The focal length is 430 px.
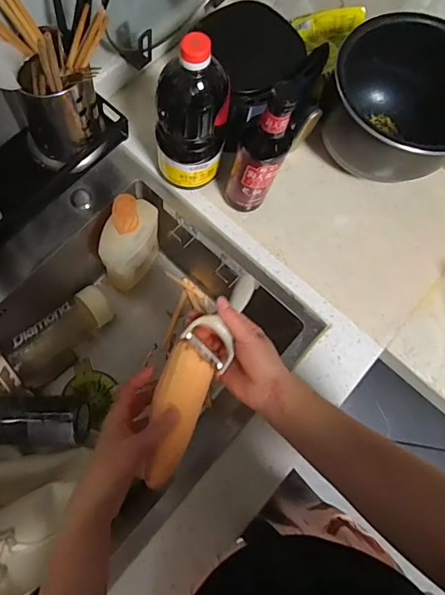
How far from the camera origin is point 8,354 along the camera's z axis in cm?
69.2

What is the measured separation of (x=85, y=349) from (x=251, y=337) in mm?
449

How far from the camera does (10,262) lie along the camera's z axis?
65.0 centimetres

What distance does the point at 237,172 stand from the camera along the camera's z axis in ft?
1.927

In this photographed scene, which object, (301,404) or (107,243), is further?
(107,243)

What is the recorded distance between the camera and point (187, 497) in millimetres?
589

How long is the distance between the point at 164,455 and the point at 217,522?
20.3cm

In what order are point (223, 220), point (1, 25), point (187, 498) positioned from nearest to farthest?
point (1, 25) → point (187, 498) → point (223, 220)

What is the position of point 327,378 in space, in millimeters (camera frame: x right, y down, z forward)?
(141, 108, 634)

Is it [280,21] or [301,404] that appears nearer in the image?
[301,404]

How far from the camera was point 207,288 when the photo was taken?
85.0 cm

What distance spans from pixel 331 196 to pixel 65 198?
0.424 metres

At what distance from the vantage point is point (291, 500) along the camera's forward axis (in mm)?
642

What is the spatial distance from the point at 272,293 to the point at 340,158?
22.9 centimetres

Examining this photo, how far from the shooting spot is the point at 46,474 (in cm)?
69.8

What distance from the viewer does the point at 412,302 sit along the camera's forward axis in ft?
2.233

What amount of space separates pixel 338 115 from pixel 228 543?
0.599 meters

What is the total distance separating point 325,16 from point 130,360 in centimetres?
71.2

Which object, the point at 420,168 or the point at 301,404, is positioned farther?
the point at 420,168

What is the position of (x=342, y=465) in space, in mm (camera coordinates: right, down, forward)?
(107, 153, 434)

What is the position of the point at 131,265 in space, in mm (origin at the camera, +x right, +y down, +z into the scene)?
(-154, -56, 695)

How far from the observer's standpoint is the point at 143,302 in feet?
2.841

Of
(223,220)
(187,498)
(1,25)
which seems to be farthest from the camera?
(223,220)
